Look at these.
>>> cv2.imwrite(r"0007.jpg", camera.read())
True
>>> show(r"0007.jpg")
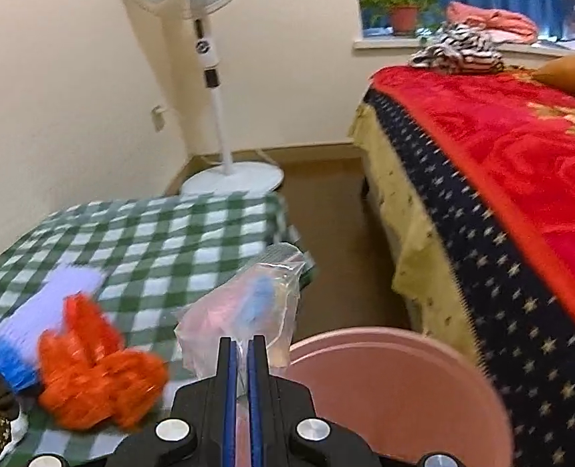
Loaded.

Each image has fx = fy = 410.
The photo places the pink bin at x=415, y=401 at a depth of 39.8 cm.
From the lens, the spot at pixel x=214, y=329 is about 15.2 cm away.
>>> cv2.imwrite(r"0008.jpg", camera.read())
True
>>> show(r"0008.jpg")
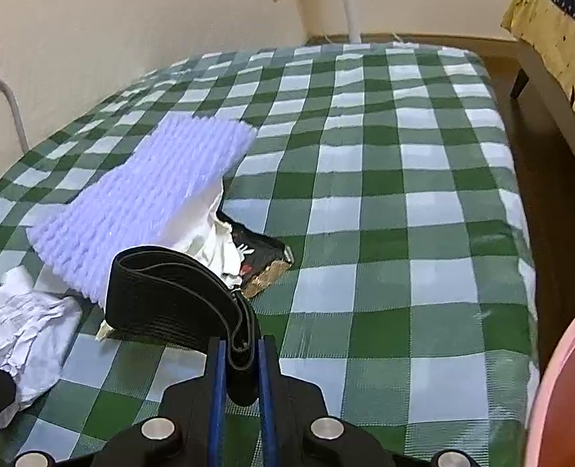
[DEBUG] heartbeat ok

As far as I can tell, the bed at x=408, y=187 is 25.4 cm from the camera.
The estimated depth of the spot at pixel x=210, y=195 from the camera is 23.9 cm.
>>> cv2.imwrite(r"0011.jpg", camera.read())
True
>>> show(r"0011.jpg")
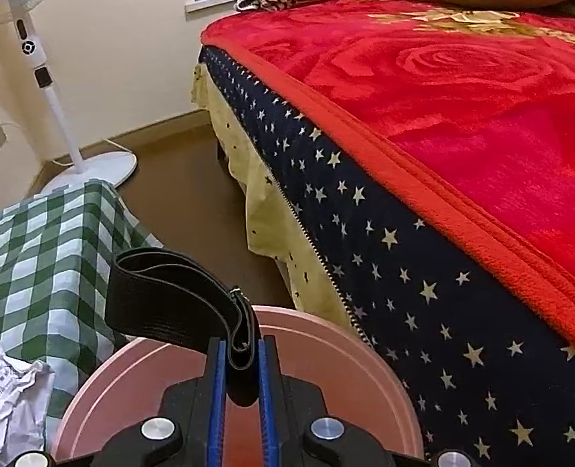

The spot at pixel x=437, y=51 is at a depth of 33.9 cm.
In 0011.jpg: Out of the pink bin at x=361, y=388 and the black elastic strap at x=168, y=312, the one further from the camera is the pink bin.
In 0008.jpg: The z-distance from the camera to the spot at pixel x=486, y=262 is 19.2 cm.
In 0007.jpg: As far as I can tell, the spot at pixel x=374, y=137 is 101.0 cm from the camera.
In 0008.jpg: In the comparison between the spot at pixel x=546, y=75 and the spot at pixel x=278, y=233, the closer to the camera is the spot at pixel x=278, y=233.
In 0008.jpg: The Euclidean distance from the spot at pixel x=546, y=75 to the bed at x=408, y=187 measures 73.3 cm.
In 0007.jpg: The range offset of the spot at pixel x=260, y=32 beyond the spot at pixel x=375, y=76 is 41.0 cm.
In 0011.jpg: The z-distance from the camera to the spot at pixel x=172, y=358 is 31.9 cm.
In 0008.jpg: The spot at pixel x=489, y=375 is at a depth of 14.8 cm.
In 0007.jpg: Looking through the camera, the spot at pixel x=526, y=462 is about 23.9 cm away.
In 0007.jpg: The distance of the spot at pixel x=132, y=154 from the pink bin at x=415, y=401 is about 110.2 cm.
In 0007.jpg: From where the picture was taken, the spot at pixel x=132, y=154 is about 120.5 cm away.
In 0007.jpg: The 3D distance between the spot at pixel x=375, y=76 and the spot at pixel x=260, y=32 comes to 64.3 cm.
